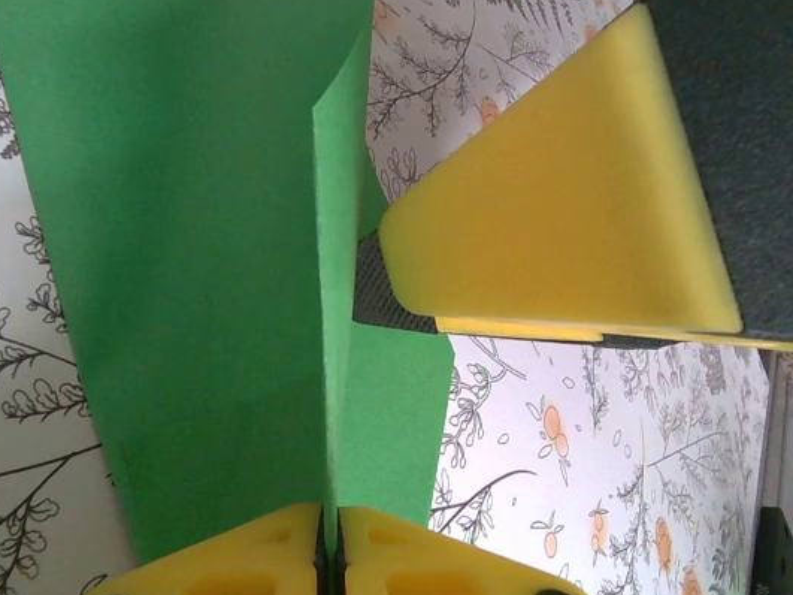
Q: Tell me the horizontal and vertical moves to align the end effector with the green sheet located at (187, 106). In centimeters, please.
A: left: 3.0 cm and up: 5.8 cm
Q: How far should I advance the hand so its fingertips are level with the green sheet located at (187, 106)? In centimeters, please.
A: 6.0 cm
